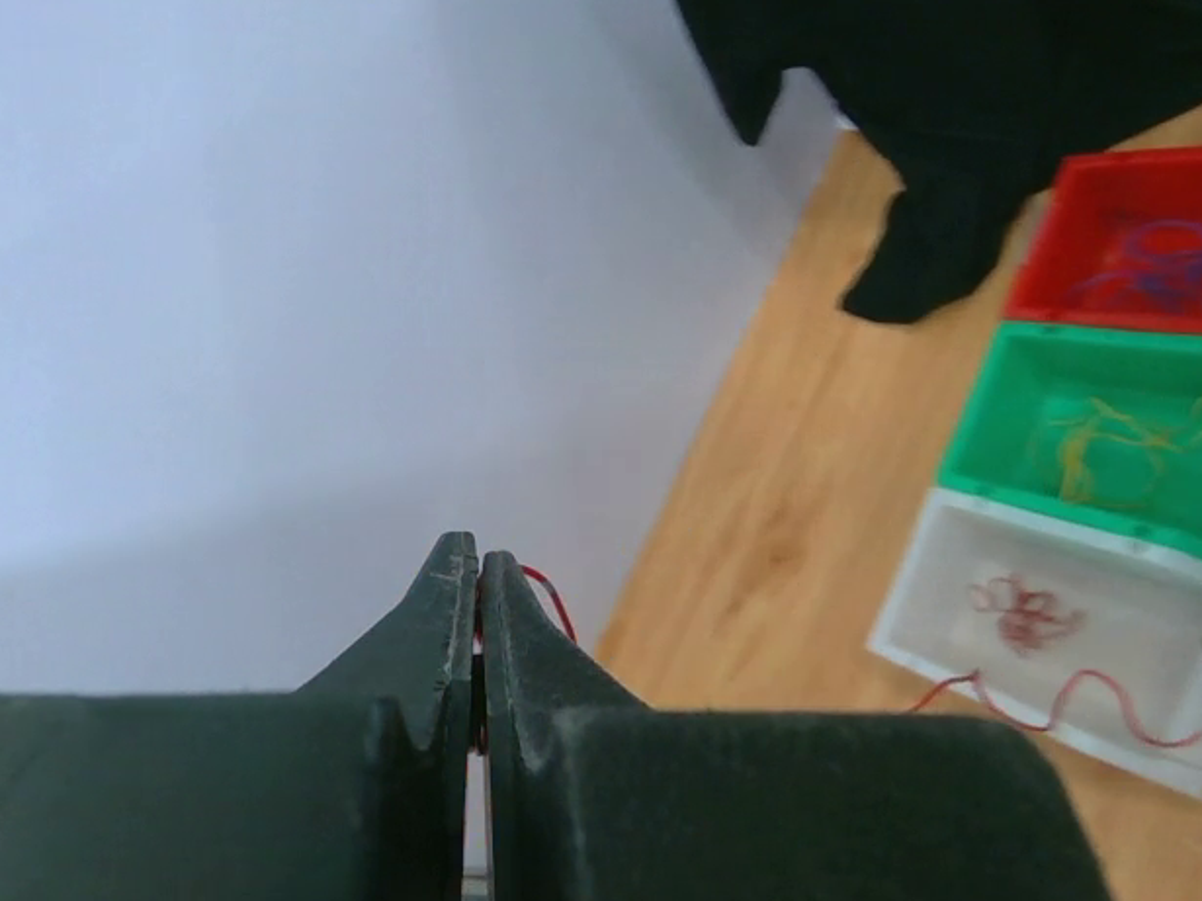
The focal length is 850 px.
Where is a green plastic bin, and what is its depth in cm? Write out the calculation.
Location: (1197, 393)
Endpoints: (1116, 532), (1176, 336)
Size in pixels = sqrt((1176 - 1116)^2 + (532 - 336)^2) = 205 px
Real size ≈ 12.0 cm
Distance from the camera = focal length * real size / size in pixels = 850 * 12.0 / 205 = 49.8 cm
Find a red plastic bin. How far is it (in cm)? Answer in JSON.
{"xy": [1161, 247], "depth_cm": 57.0}
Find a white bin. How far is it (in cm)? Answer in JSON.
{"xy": [1150, 597], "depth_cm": 51.7}
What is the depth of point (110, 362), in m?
0.58
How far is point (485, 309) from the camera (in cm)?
71.2
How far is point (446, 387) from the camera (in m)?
0.72
